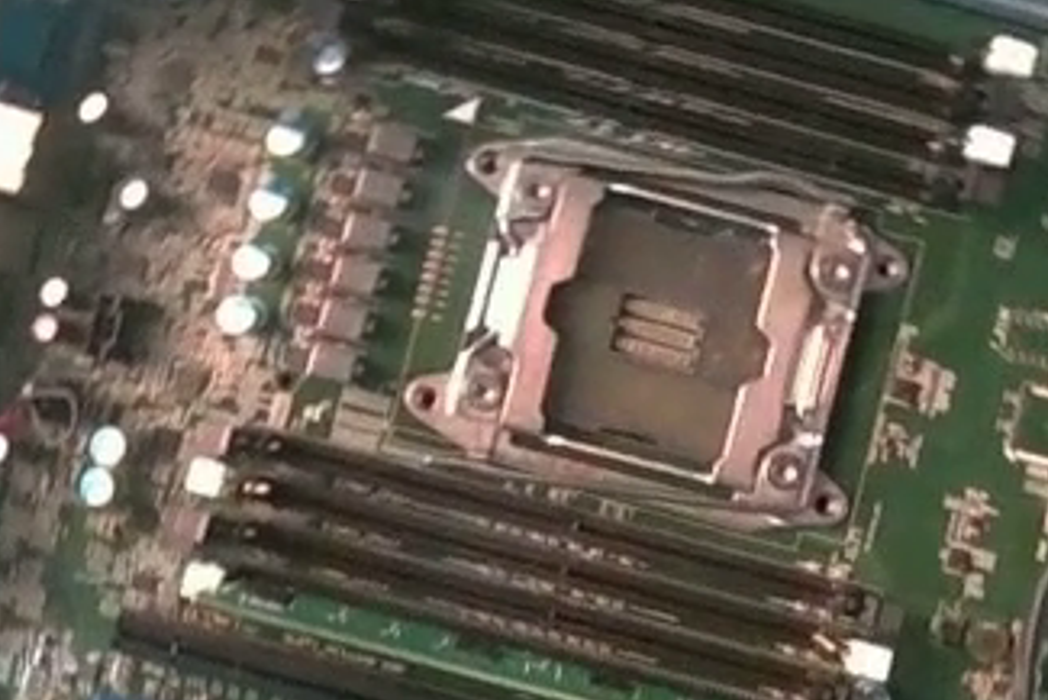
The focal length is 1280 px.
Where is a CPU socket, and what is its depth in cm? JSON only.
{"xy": [662, 311], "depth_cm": 29.1}
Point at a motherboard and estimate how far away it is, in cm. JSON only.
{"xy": [585, 343], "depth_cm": 29.0}
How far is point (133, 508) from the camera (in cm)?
29.1
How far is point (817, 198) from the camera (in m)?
0.289
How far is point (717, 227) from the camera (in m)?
0.291
